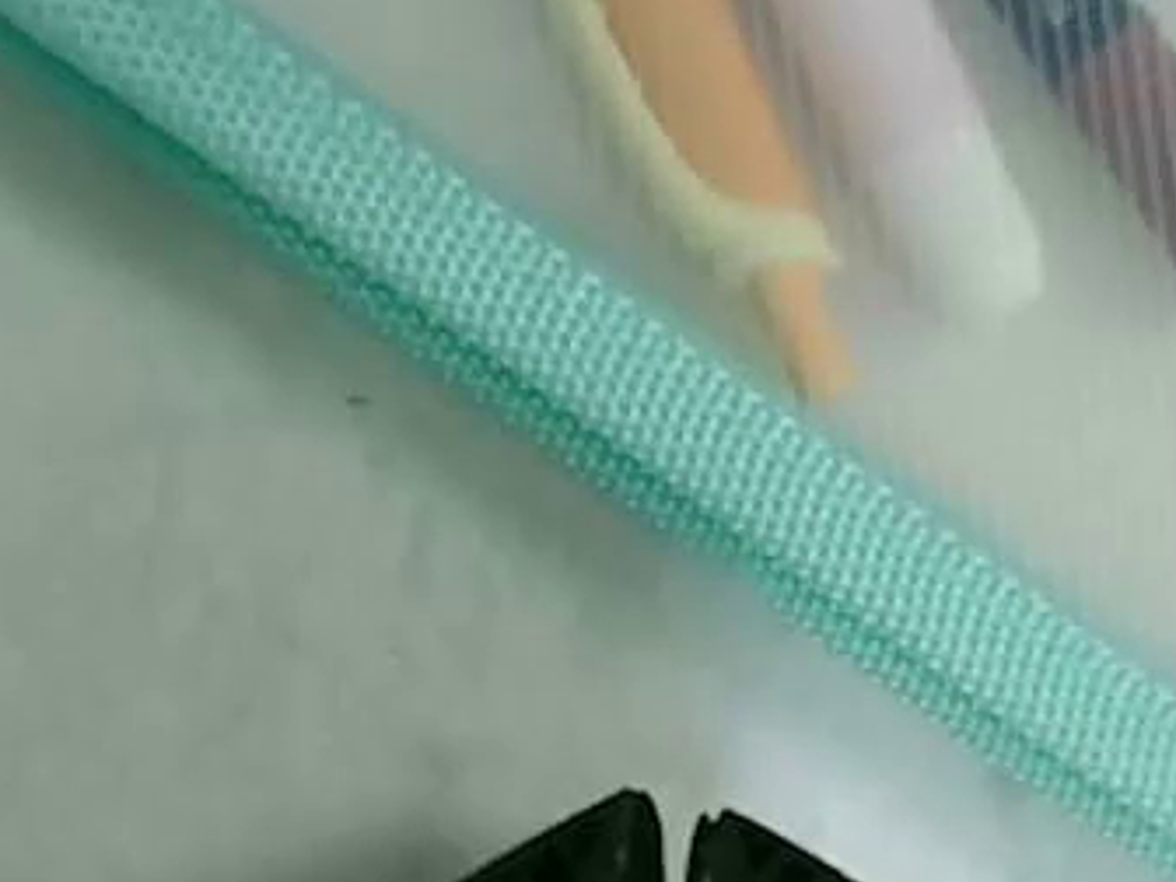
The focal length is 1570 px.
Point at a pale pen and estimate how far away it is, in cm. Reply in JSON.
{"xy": [873, 127], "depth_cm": 15.1}
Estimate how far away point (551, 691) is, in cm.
14.3
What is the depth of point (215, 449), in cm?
14.1
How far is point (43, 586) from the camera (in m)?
0.138
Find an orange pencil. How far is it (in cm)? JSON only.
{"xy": [698, 92], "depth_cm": 14.9}
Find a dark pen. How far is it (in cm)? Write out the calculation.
Position in the image: (1093, 36)
Edges: (1040, 77), (1135, 4)
Size in pixels = sqrt((1135 - 1040)^2 + (77 - 4)^2) = 120 px
Actual size: about 1.3 cm
Depth = focal length * actual size / size in pixels = 1570 * 1.3 / 120 = 17.0 cm
